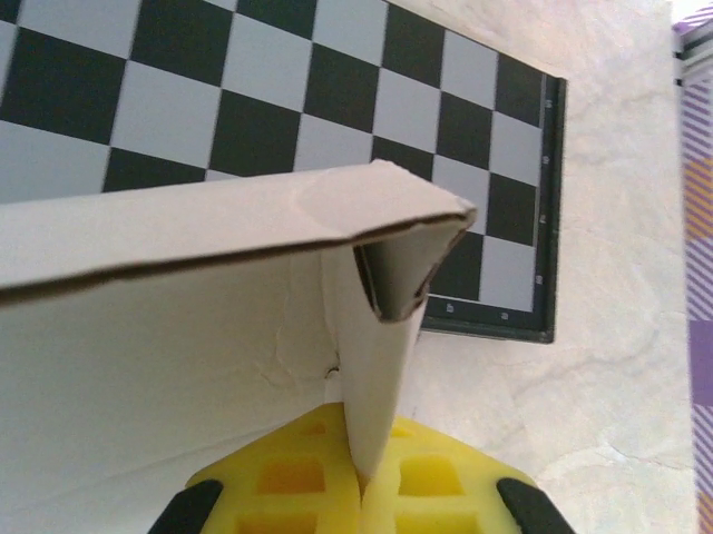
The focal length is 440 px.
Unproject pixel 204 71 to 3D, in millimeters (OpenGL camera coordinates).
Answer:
(-68, 91, -200)

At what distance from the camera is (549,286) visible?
27.6 cm

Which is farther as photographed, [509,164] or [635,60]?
[635,60]

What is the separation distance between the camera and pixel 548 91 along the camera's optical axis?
29.0 centimetres

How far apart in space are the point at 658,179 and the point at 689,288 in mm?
147

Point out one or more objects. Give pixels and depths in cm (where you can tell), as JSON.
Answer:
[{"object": "black-and-white chessboard", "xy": [277, 89], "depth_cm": 21.4}, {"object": "paper box", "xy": [167, 333]}]

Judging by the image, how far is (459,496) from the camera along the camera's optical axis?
60mm

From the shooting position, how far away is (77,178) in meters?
0.176

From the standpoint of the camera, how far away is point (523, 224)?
10.70 inches

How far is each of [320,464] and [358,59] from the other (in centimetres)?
21.8

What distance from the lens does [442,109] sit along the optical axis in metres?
0.253

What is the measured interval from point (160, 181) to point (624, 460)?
15.52 inches

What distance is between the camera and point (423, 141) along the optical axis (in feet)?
0.807

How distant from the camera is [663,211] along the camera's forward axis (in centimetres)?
39.6

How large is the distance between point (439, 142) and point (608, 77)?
0.784 feet

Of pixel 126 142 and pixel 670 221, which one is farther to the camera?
pixel 670 221

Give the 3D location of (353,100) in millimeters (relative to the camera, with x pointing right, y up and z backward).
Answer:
(1, 89, -230)

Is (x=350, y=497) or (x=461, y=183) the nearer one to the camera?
(x=350, y=497)
